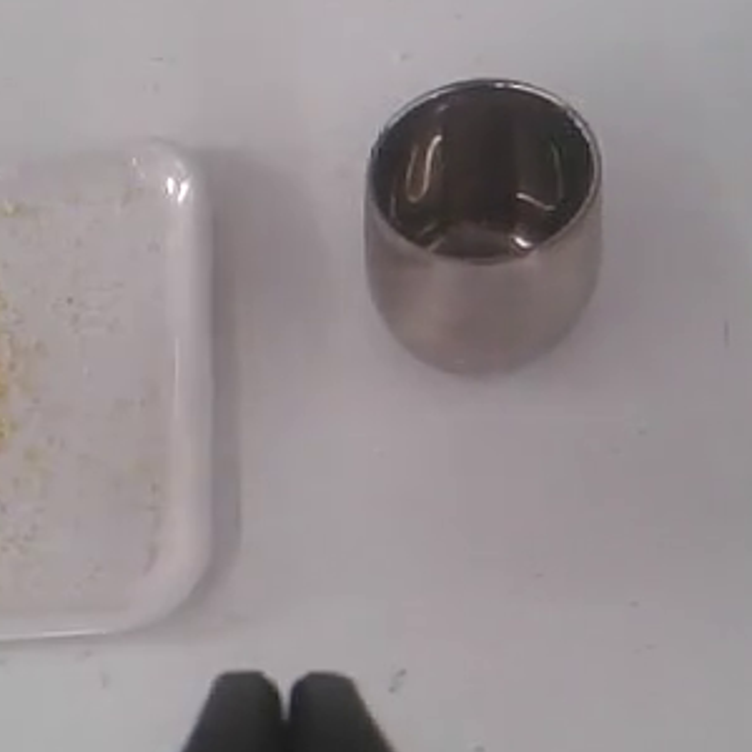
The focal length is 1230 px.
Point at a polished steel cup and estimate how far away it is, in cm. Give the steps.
Position in the image: (482, 199)
Edges: (483, 81), (483, 372)
Size in the image = 372 - 81 = 291 px
True size ~ 9.2 cm
Depth = focal length * true size / size in the image = 1230 * 9.2 / 291 = 38.9 cm
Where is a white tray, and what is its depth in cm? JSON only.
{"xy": [94, 512], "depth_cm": 42.7}
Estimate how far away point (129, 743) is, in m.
0.390
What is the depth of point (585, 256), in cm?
38.0
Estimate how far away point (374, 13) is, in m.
0.512
